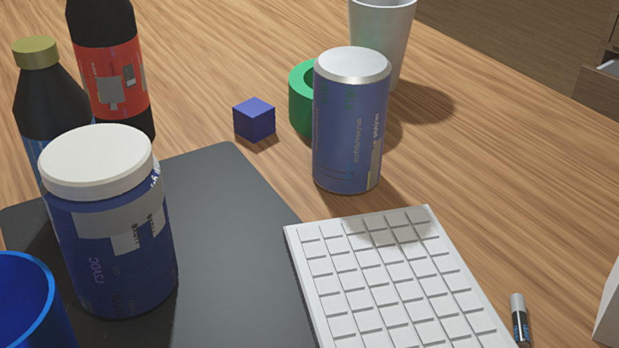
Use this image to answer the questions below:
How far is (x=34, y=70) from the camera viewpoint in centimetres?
40.9

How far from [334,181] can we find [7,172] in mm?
316

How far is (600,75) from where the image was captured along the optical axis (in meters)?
1.121

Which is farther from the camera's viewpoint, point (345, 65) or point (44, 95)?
point (345, 65)

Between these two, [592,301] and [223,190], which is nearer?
[592,301]

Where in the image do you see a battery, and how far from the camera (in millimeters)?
(519, 321), 407 millimeters

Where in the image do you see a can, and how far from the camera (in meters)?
[349, 118], 0.479 meters

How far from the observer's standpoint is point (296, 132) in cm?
61.8

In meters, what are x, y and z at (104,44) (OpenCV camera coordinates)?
(-0.183, -0.116, 0.513)

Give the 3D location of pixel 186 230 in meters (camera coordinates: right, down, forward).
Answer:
(-0.105, 0.048, 0.492)

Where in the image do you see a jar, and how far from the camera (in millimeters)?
(110,218), 356 millimeters

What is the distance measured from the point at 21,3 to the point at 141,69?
48.8cm

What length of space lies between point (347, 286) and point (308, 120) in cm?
22.6

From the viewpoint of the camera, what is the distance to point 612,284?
0.402 metres

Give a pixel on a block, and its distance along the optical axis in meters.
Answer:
(254, 119), 0.583 meters

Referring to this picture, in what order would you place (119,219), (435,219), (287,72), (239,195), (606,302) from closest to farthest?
(119,219), (606,302), (435,219), (239,195), (287,72)

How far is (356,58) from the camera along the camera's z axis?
19.18 inches

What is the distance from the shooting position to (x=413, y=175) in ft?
1.836

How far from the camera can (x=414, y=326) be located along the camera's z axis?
1.296 ft

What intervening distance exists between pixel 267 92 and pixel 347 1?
142 mm

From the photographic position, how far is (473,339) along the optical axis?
0.385 metres
